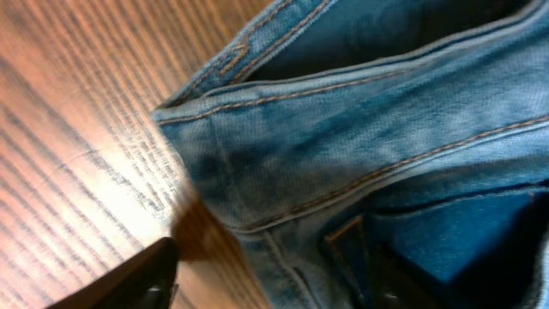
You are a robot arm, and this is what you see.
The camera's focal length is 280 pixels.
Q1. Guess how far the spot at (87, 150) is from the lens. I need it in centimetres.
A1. 8.8

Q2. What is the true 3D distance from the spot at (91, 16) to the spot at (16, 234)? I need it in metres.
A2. 0.080

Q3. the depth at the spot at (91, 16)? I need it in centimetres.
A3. 7.7

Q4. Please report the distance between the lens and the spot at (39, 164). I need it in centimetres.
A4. 8.9

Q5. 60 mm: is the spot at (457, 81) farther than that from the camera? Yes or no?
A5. Yes

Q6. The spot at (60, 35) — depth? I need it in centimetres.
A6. 7.8

